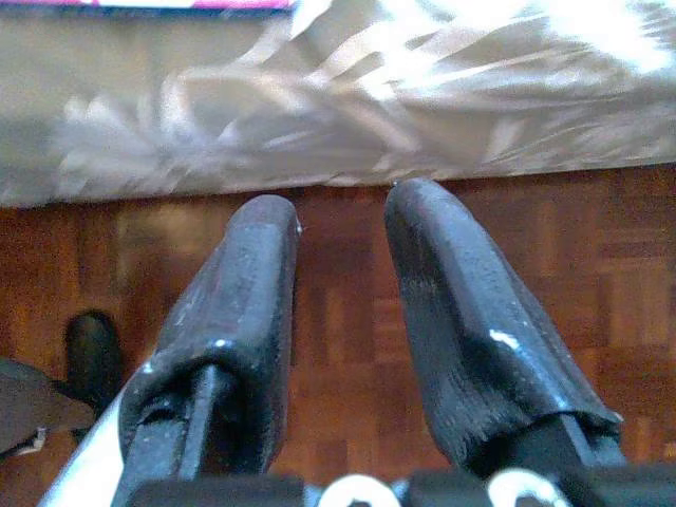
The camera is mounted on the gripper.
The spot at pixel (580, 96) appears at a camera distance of 30.3 centimeters.
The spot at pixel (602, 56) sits 28.3 centimeters from the camera.
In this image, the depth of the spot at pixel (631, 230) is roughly 84.4 centimeters.
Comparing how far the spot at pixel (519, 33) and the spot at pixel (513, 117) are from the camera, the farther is the spot at pixel (513, 117).
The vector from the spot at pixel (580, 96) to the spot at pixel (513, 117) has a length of 4.6 centimeters.
